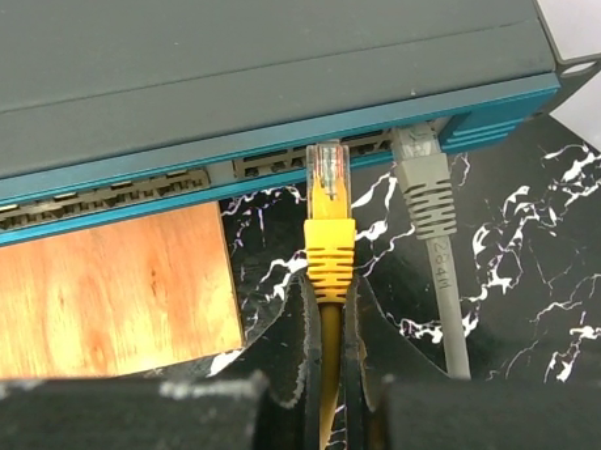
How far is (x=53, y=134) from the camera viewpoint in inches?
4.71

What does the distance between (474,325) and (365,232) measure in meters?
0.118

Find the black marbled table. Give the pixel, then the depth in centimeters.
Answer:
[545,254], 42.2 centimeters

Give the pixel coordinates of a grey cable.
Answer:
(430, 208)

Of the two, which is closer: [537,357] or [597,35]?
[597,35]

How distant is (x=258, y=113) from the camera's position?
12.4 cm

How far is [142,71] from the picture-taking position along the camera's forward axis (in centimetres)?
12.5

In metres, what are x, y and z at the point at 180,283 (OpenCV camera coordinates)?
(-0.094, 0.046, 0.412)

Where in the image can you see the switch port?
[356,148]

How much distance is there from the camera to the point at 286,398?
6.8 cm

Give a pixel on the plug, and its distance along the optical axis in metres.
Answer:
[329,178], 0.137 metres

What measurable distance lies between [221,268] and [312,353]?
31.8 cm

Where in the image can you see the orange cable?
[330,343]

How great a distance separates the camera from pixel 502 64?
13.2cm

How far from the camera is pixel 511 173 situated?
43.6 cm

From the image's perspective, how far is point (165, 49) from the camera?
127mm

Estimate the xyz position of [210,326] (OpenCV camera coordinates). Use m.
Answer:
(-0.070, 0.079, 0.406)

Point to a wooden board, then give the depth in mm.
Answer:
(87, 293), 412 mm

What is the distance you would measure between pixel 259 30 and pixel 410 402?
111 mm

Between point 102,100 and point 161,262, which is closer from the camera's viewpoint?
point 102,100

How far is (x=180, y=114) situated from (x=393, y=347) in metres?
0.073

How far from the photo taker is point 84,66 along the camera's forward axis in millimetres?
124

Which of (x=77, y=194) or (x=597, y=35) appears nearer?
(x=77, y=194)
